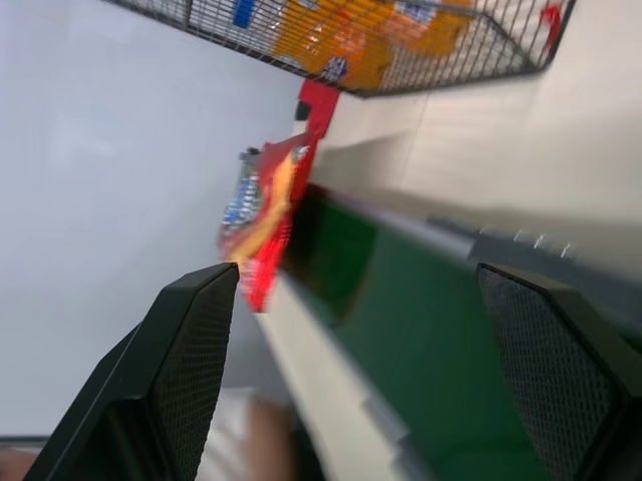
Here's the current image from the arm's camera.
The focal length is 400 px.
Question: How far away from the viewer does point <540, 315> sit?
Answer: It's 0.076 m away.

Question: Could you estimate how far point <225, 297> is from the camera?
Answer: 0.093 m, roughly.

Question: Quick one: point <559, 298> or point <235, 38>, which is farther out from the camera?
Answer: It would be point <235, 38>.

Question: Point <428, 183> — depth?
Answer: About 0.323 m.

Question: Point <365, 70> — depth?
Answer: Point <365, 70> sits about 0.402 m away.

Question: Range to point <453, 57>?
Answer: Close to 0.313 m.

